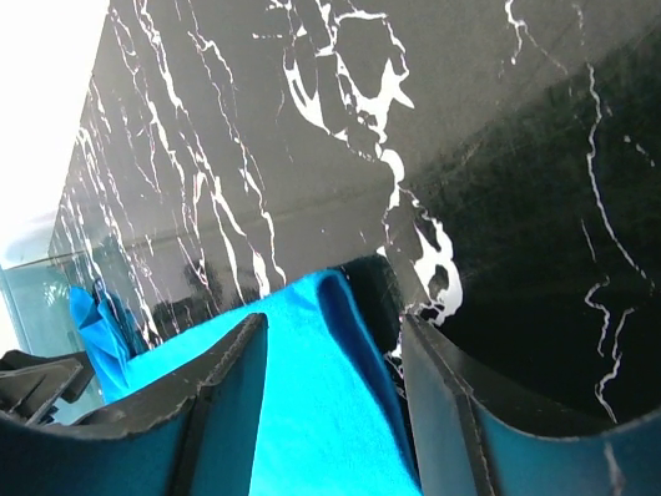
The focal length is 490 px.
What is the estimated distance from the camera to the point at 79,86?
37.2 cm

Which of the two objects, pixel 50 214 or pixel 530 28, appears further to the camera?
pixel 50 214

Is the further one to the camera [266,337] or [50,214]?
[50,214]

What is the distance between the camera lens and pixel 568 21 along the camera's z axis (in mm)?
93

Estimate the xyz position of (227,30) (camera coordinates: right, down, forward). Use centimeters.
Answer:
(-4.0, -8.5, 19.3)

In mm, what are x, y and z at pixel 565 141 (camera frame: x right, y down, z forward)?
(48, -22, 99)

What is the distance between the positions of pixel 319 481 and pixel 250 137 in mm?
158

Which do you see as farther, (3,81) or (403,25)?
(3,81)

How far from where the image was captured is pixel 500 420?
0.068 metres

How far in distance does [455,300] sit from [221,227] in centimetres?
14.3

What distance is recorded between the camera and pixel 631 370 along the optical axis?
0.328ft

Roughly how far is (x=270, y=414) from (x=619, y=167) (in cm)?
20.4

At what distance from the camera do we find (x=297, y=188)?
0.182m

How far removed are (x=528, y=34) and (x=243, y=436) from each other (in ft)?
0.348

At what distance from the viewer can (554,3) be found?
0.095 metres

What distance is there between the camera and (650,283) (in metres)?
0.093

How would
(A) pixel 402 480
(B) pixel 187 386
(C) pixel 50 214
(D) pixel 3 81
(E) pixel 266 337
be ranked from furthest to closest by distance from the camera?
(C) pixel 50 214 > (D) pixel 3 81 > (A) pixel 402 480 > (E) pixel 266 337 > (B) pixel 187 386

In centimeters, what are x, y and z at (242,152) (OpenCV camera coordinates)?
(-3.7, -4.0, 20.8)

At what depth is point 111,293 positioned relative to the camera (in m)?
0.499

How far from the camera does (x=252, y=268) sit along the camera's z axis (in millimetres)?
229

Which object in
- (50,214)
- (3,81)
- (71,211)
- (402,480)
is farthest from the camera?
(50,214)

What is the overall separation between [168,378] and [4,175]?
486 mm

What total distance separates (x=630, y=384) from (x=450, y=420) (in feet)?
0.149
